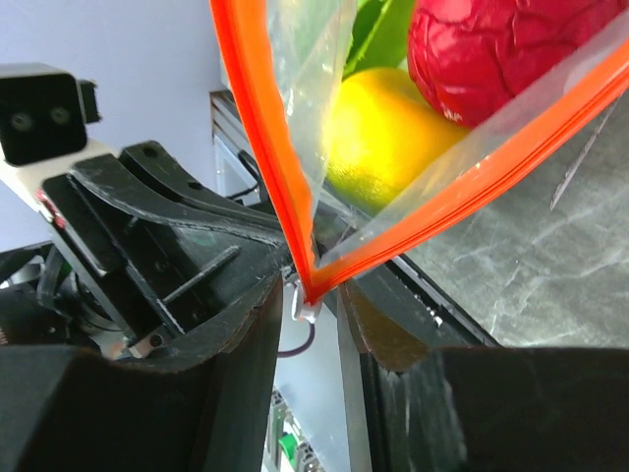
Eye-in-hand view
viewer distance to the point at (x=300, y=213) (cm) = 12.9
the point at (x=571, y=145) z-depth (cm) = 19.5
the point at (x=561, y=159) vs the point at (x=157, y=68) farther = point at (x=157, y=68)
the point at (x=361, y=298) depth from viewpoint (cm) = 11.4
